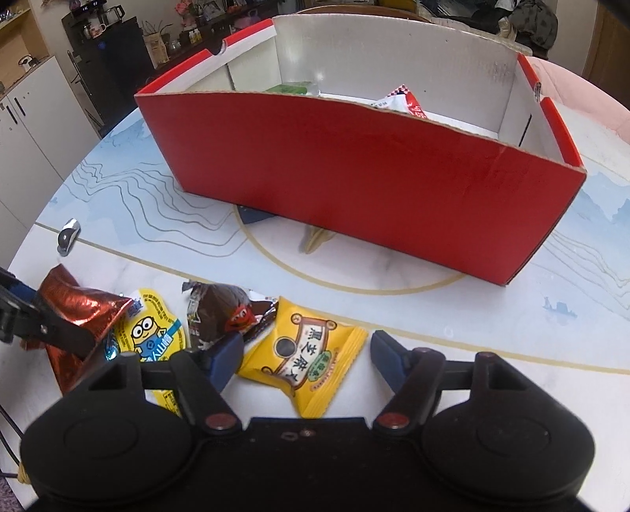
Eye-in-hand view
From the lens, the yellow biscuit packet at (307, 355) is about 146 mm away.
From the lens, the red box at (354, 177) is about 151 mm away.
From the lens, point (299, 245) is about 207 mm away.
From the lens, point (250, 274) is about 199 mm away.
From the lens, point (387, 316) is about 173 mm away.
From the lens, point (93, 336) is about 146 mm away.
